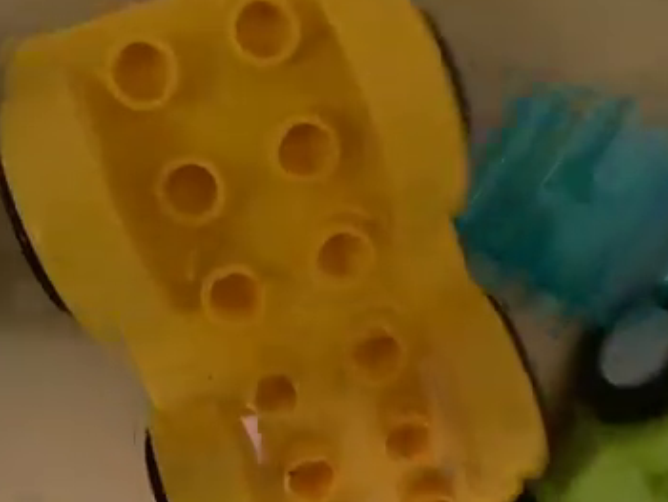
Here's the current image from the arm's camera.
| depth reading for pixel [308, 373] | 0.112 metres. |
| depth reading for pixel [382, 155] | 0.102 metres. |
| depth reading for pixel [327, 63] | 0.102 metres. |
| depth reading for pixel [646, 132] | 0.113 metres. |
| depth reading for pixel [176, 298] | 0.105 metres. |
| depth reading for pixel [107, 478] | 0.138 metres. |
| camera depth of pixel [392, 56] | 0.099 metres. |
